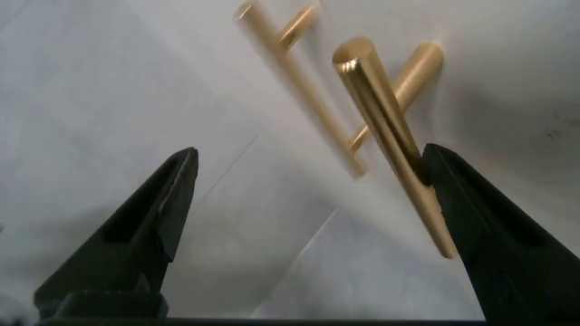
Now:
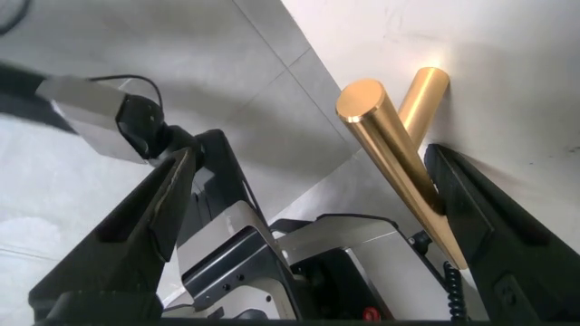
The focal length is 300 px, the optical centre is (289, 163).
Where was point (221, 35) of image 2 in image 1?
[100, 205]
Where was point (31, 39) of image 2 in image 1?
out of view
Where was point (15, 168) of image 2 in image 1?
out of view
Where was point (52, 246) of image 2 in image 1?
out of view
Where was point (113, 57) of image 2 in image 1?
out of view
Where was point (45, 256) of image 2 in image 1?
out of view
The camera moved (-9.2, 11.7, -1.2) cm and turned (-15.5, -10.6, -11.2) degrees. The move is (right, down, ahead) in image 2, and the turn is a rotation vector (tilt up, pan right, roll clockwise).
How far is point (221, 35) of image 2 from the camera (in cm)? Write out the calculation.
In image 1: (100, 205)
Lens distortion: small
Without the rotation = (100, 205) rotated by (15.5, 10.6, 11.2) degrees = (172, 94)
Shift in y = 94 − 35 = 59 px
Pixels from centre = 94 − 163 = -69 px
Depth = (focal length × move down − pixels from centre × move ahead) / shift = (300 × 11.7 − (-69) × (-1.2)) / 59 = (3510 − 82.8) / 59 = 3427.2 / 59 = 58.1 cm
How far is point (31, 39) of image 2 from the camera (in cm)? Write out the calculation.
In image 1: out of view, so can't triangulate
Depth by eye ≈ 51.2 cm
